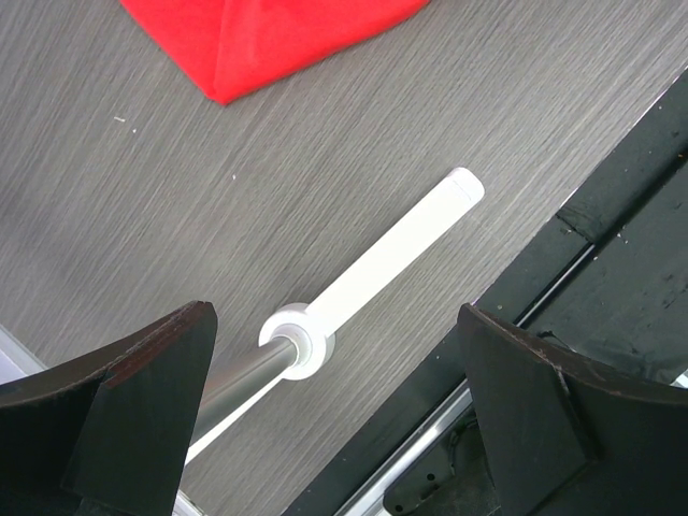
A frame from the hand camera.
Operator: Follow the gripper's pointing line: does it get within 4 centimeters of the red fabric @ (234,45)?
Robot: no
Operator: Would moving the gripper 15 centimeters in its pointing direction leave it still before the red fabric?
Robot: yes
